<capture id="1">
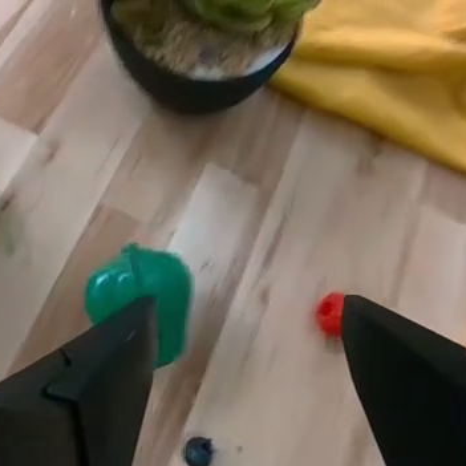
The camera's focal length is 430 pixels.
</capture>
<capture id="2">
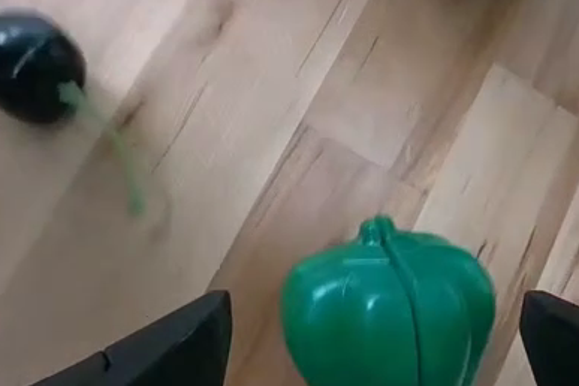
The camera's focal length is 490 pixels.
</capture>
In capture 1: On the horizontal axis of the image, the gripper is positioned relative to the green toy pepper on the right.
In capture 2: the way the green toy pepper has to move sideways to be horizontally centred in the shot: left.
